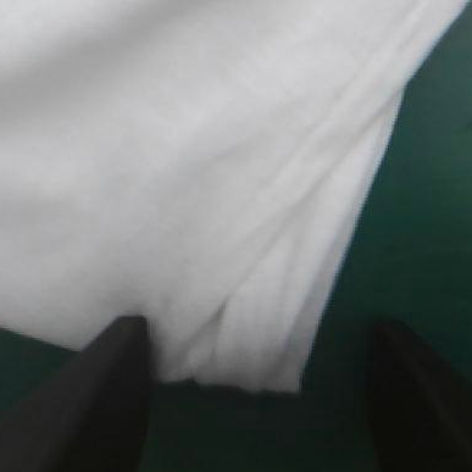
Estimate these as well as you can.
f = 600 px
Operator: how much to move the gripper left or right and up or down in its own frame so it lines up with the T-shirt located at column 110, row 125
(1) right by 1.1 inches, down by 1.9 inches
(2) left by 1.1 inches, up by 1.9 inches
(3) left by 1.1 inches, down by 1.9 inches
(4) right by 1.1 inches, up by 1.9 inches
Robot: 2
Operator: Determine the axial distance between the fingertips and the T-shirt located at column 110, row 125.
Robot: 0.3 inches
